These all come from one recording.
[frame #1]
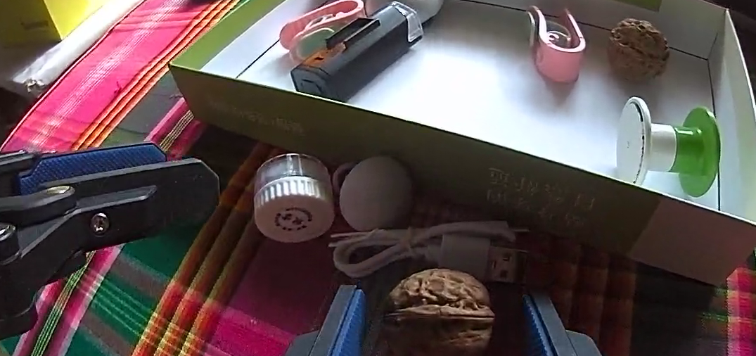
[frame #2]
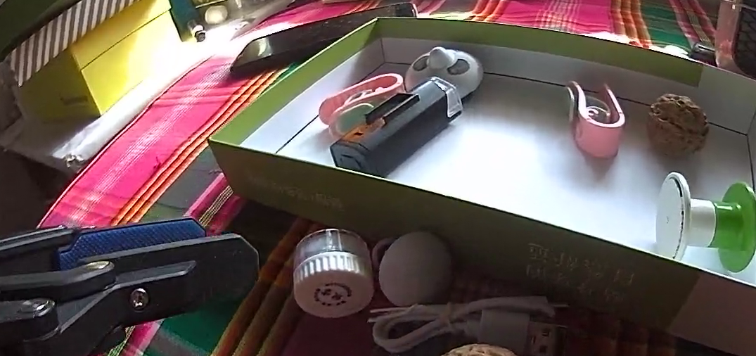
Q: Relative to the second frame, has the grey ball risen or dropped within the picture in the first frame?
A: Risen
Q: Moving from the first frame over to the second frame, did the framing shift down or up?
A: Up
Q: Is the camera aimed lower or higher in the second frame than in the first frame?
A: Higher
